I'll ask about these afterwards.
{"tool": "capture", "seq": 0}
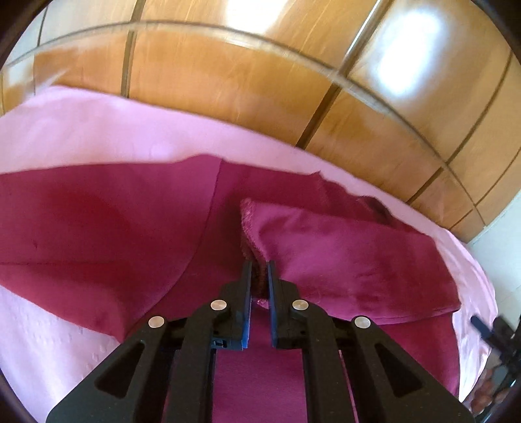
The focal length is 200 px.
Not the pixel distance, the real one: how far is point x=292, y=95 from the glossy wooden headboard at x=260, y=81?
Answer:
0.062 m
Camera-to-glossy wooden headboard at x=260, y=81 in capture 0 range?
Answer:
0.293 m
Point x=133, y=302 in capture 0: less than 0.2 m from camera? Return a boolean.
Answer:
true
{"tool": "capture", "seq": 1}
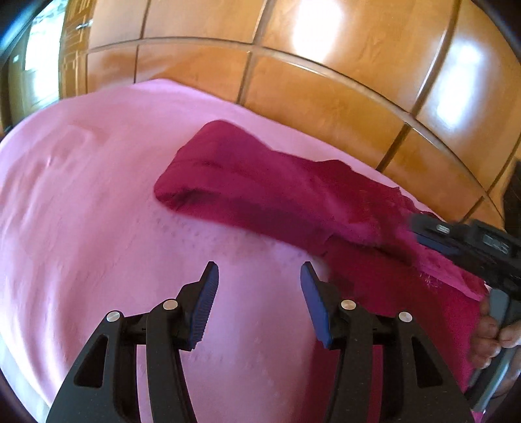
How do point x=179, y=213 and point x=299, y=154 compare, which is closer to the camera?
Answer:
point x=179, y=213
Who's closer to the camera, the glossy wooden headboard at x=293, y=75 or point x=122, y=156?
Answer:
point x=122, y=156
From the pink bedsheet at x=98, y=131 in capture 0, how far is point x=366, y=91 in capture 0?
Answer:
0.445 m
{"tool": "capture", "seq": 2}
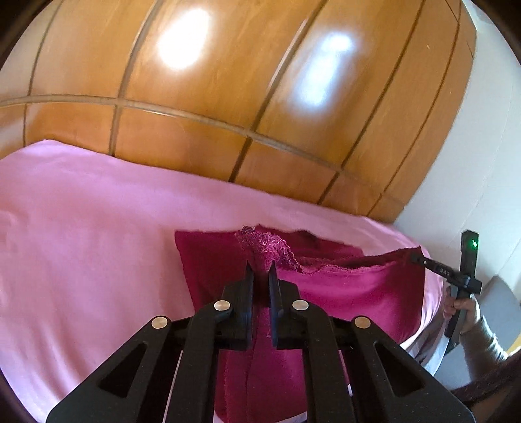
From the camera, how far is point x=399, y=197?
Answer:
1.009 m
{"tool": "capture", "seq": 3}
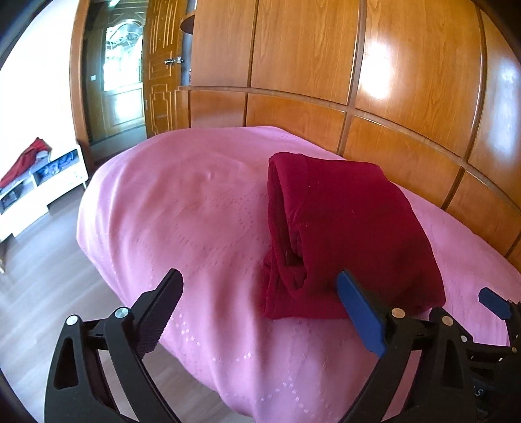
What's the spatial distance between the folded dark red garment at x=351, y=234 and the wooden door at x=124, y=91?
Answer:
3.751 m
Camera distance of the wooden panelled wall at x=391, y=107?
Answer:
0.402 m
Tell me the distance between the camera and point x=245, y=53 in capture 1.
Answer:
0.347 m
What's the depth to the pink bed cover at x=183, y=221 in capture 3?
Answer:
0.244 m
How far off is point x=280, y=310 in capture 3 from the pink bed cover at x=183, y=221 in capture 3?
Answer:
0.164 m
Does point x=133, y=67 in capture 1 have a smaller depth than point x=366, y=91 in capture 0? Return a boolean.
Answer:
false
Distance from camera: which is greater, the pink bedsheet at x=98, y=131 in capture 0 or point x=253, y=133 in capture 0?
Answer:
point x=253, y=133 in capture 0
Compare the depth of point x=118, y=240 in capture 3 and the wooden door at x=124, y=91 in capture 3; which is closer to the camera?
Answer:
point x=118, y=240 in capture 3
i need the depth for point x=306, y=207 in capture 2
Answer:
0.709 m
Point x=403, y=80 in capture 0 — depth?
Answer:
0.247 m
